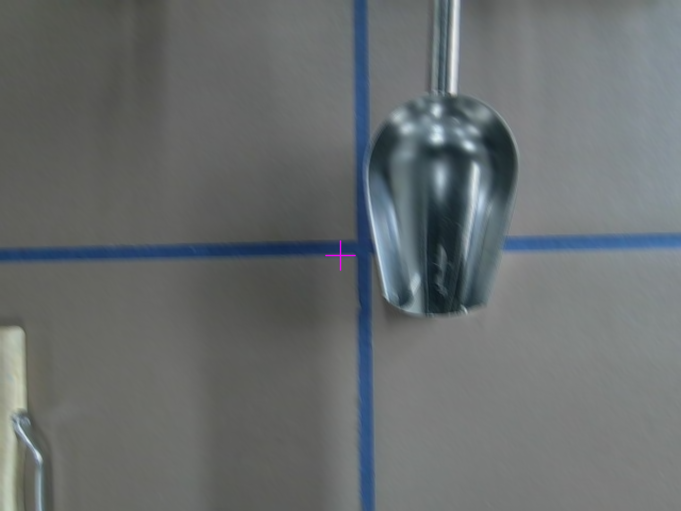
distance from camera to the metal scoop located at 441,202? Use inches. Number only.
12.7
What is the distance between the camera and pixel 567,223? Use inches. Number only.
13.8
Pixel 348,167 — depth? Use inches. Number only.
14.3
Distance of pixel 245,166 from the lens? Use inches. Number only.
14.5
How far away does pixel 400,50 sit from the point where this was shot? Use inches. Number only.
14.3
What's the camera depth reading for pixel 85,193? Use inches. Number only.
14.8
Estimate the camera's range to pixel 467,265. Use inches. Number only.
12.9
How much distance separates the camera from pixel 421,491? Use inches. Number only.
13.8
